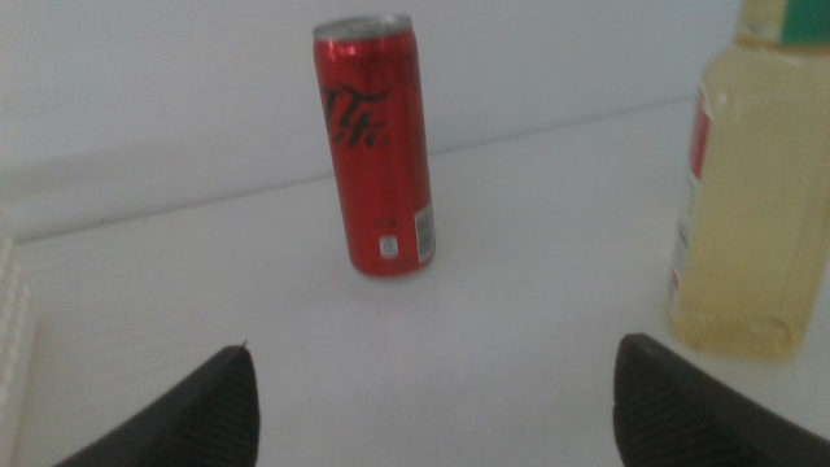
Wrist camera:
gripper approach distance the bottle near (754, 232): 15 cm
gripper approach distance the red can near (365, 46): 19 cm
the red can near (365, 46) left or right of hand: left
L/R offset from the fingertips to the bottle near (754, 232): right 15 cm
